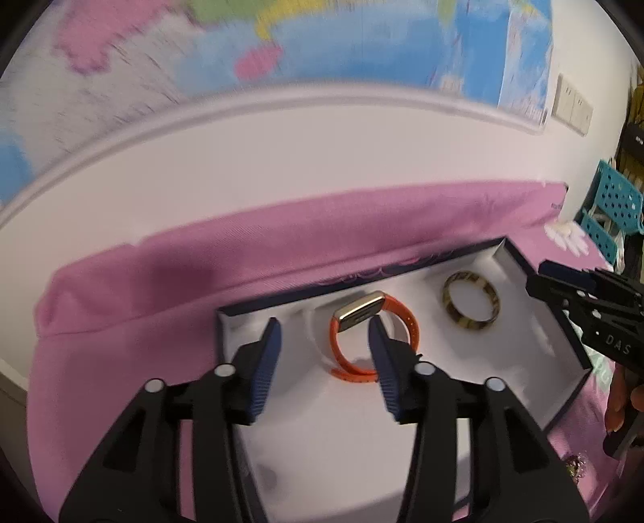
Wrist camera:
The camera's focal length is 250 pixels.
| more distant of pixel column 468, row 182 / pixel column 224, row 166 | pixel column 468, row 182 |
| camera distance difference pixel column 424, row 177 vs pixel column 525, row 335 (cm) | 9 |
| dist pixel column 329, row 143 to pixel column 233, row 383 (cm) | 20 |
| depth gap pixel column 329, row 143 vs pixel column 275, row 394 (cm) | 5 |
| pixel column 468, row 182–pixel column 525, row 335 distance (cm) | 21 |
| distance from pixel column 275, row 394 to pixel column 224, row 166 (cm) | 19 |
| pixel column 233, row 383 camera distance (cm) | 7 |
